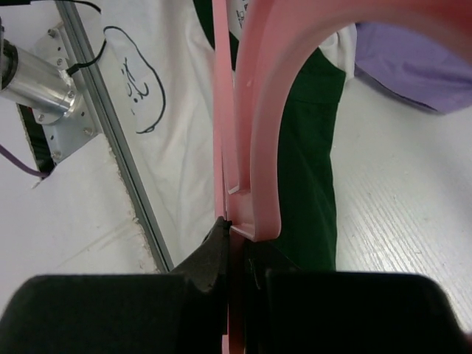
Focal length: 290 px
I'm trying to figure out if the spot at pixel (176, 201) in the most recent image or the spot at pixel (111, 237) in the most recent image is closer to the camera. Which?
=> the spot at pixel (176, 201) in the most recent image
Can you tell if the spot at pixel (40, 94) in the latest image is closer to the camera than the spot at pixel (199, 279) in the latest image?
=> no
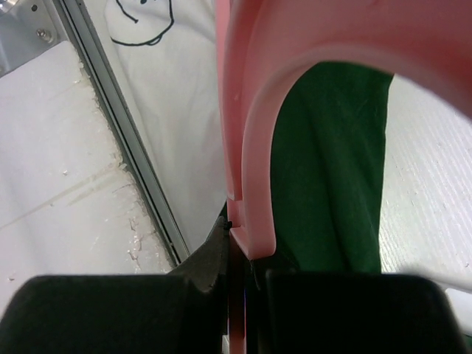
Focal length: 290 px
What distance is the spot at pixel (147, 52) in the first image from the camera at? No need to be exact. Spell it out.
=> twenty-eight centimetres
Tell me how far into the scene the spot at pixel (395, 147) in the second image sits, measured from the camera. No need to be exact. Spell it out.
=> twenty-two centimetres
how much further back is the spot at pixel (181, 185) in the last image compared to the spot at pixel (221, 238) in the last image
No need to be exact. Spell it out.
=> thirteen centimetres
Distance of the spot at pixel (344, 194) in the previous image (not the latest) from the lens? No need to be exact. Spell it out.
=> twenty-seven centimetres
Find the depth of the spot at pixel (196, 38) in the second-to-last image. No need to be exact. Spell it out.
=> twenty-six centimetres
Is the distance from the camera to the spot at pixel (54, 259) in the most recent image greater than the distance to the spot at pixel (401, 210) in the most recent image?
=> yes
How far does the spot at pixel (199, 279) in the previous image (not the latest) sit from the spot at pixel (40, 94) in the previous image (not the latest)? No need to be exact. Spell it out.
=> forty centimetres
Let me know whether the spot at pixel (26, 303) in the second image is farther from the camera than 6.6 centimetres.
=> no
